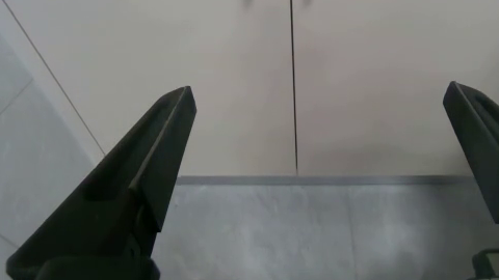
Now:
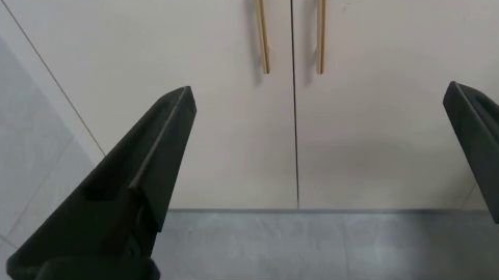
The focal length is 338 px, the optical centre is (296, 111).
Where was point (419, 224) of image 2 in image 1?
[431, 195]
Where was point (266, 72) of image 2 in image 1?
out of view
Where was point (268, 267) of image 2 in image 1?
[263, 242]
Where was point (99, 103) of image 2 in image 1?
[60, 32]
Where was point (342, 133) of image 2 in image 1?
[347, 73]
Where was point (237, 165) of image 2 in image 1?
[226, 118]
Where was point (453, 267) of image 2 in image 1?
[471, 241]
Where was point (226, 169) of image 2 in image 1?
[213, 123]
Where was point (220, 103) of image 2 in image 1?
[204, 31]
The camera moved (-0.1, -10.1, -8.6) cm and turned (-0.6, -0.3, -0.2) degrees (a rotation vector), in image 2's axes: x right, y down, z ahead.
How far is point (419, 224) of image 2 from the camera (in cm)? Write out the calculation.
In image 1: (431, 195)
Lens distortion: small
Corrected for the turn = (431, 195) rotated by (0.6, 0.3, 0.2) degrees = (432, 192)
Disparity in y = 192 − 224 = -32 px
Pixels from centre = 192 − 111 = 81 px
Depth = (focal length × move down − pixels from centre × move ahead) / disparity = (338 × (-10.1) − 81 × (-8.6)) / (-32) = (-3413.8 − (-696.6)) / (-32) = -2717.2 / (-32) = 84.9 cm
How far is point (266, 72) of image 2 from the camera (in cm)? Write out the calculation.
In image 1: out of view, so can't triangulate
Estimated depth ≈ 49.1 cm
